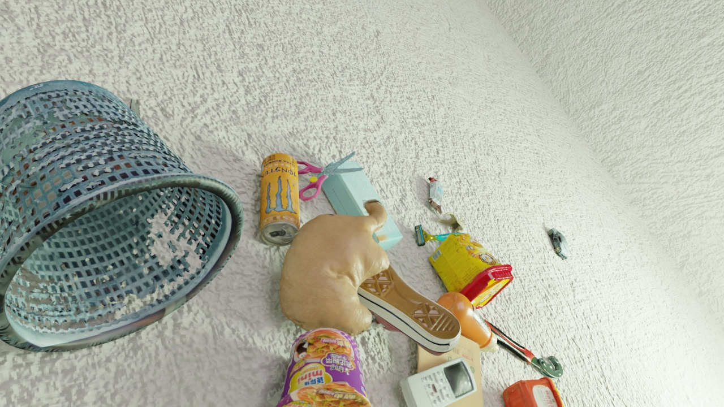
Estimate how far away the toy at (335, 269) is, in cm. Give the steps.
Opposite edges: (366, 203), (365, 330)
Real span across the view ~ 17.6 cm
Apparent span = sqrt((366 - 365)**2 + (330 - 203)**2) = 127 px
Focal length ~ 520 px
Depth = focal length * real span / apparent span = 520 * 17.6 / 127 = 72.1 cm
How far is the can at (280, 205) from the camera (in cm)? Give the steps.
Opposite edges: (280, 153), (279, 246)
Real span across the view ~ 14.1 cm
Apparent span = sqrt((280 - 279)**2 + (246 - 153)**2) = 93 px
Depth = focal length * real span / apparent span = 520 * 14.1 / 93 = 78.8 cm
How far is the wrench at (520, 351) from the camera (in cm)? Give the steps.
Opposite edges: (490, 329), (562, 367)
Real span across the view ~ 16.3 cm
Apparent span = sqrt((562 - 490)**2 + (367 - 329)**2) = 81 px
Depth = focal length * real span / apparent span = 520 * 16.3 / 81 = 104.6 cm
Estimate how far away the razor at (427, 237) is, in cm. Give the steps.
Opposite edges: (416, 243), (462, 232)
Real span across the view ~ 9.7 cm
Apparent span = sqrt((462 - 416)**2 + (243 - 232)**2) = 47 px
Depth = focal length * real span / apparent span = 520 * 9.7 / 47 = 107.3 cm
